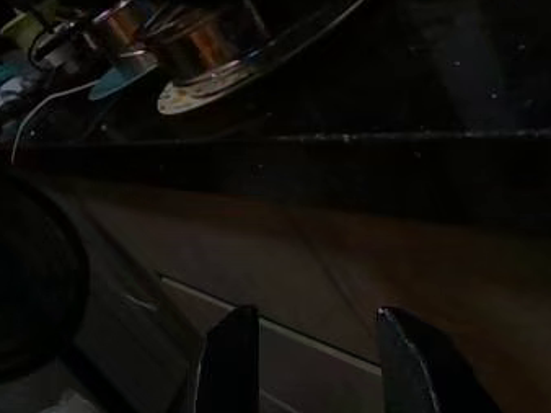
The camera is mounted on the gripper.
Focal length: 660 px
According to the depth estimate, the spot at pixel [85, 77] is 78.5 cm from the camera.
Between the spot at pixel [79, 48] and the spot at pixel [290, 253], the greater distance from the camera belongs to the spot at pixel [79, 48].
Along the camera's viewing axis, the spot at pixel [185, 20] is 38.2 cm out.
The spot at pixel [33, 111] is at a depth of 82.6 cm.
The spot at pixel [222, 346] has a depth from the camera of 8.8 cm.
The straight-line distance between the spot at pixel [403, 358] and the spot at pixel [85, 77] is 75.6 cm.
